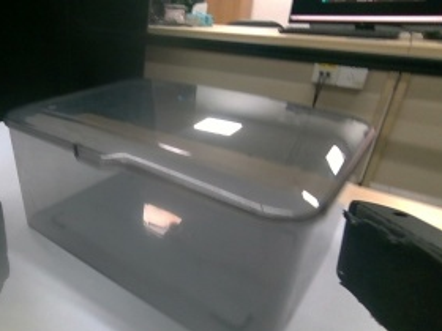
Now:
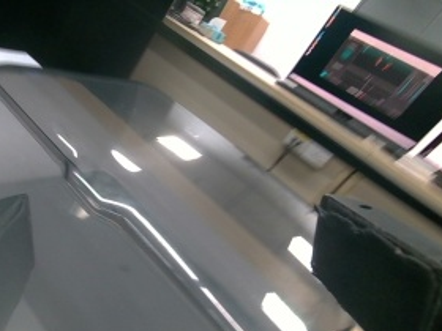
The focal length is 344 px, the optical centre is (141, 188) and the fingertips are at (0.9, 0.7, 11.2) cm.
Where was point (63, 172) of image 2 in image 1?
[75, 154]
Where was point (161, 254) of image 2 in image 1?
[166, 176]
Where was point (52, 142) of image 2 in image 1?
[60, 138]
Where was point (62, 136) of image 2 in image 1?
[68, 131]
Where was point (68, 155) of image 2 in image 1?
[75, 141]
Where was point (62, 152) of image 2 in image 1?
[69, 141]
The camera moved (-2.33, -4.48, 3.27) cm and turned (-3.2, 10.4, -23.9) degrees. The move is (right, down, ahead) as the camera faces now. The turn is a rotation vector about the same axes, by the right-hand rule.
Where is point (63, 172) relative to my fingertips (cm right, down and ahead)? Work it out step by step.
Match in image 1: (75, 154)
Lens distortion: small
Corrected for the turn = (75, 154) rotated by (3.2, -10.4, 23.9) degrees = (33, 94)
Shift in y = 94 - 172 = -78 px
Pixels from centre = 94 - 188 = -94 px
Depth = (focal length × move down - pixels from centre × move ahead) / shift = (344 × (-4.48) - (-94) × 3.27) / (-78) = (-1541.12 - (-307.38)) / (-78) = -1233.74 / (-78) = 15.8 cm
Right of the camera = (x - centre x) × depth / focal length = (63 - 141) × 15.8 / 344 = -3.6 cm
Down from the camera = (y - centre y) × depth / focal length = (172 - 188) × 15.8 / 344 = -0.7 cm
Offset = (right, down, depth) - fingertips = (-3.6, -0.7, 15.8) - (0.9, 0.7, 11.2) = (-4.5, -1.4, 4.6) cm
Would closing now pinch that exact spot? no
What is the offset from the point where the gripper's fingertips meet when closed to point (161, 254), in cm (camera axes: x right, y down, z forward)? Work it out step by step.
Match in image 1: (166, 176)
Lens distortion: small
Corrected for the turn = (166, 176) rotated by (3.2, -10.4, 23.9) degrees = (112, 155)
Shift in y = 155 - 254 = -99 px
Pixels from centre = 155 - 188 = -33 px
Depth = (focal length × move down - pixels from centre × move ahead) / shift = (344 × (-4.48) - (-33) × 3.27) / (-99) = (-1541.12 - (-107.91)) / (-99) = -1433.21 / (-99) = 14.5 cm
Right of the camera = (x - centre x) × depth / focal length = (161 - 141) × 14.5 / 344 = 0.8 cm
Down from the camera = (y - centre y) × depth / focal length = (254 - 188) × 14.5 / 344 = 2.8 cm
Offset = (right, down, depth) - fingertips = (0.8, 2.8, 14.5) - (0.9, 0.7, 11.2) = (-0.1, 2.1, 3.3) cm
Would closing now pinch that exact spot? no
